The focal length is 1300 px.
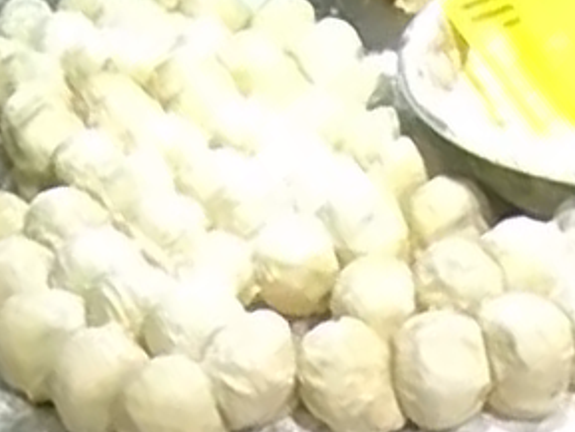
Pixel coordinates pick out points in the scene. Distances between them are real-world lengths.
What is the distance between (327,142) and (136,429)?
0.823 feet

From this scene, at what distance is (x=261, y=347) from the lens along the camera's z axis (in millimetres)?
631

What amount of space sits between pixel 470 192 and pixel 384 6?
31.7 centimetres

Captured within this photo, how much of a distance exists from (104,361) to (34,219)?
0.132m

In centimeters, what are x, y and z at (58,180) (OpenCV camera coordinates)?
(-13.9, -2.2, 78.9)

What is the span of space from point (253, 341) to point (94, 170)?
0.209 meters

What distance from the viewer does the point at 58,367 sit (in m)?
0.664

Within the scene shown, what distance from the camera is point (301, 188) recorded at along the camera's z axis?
75.7cm

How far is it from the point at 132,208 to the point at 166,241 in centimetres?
4.4

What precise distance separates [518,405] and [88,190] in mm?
294

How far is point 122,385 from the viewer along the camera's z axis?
24.91 inches

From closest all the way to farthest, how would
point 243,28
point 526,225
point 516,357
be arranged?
point 516,357, point 526,225, point 243,28

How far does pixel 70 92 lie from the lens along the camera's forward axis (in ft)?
2.862

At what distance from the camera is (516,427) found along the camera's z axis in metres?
0.649

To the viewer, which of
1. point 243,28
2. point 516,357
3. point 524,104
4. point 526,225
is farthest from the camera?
point 243,28

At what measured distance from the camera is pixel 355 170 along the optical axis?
764 mm

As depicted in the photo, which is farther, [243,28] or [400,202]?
[243,28]

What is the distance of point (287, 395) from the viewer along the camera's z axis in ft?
2.130

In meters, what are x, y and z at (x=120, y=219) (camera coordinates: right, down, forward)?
(-0.097, 0.002, 0.754)

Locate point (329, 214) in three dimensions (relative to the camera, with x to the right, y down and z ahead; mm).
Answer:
(23, -1, 733)

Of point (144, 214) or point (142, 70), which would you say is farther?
point (142, 70)

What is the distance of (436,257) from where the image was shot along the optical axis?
68.2 centimetres
